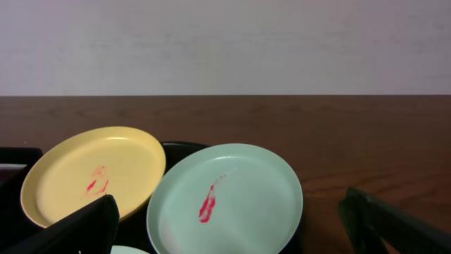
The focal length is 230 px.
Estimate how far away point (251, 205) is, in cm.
27.4
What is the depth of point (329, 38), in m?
0.52
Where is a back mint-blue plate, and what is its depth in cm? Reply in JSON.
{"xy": [225, 201], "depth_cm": 28.3}
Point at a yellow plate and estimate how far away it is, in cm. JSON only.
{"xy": [91, 173], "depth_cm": 32.8}
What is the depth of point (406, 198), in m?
0.29
